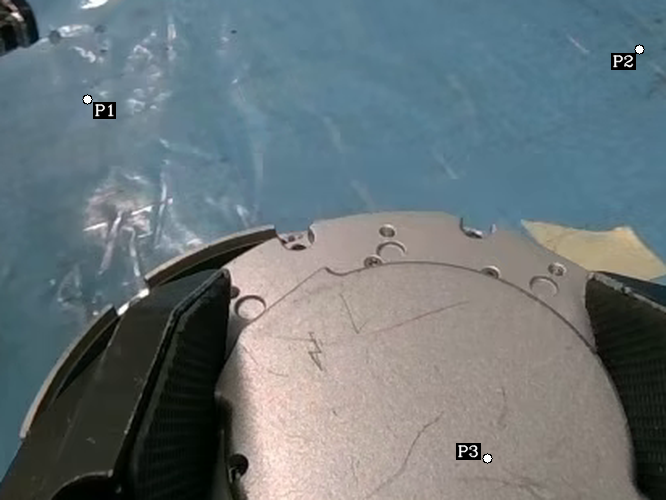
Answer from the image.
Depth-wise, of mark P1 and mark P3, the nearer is mark P3.
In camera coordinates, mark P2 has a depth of 22.8 cm.
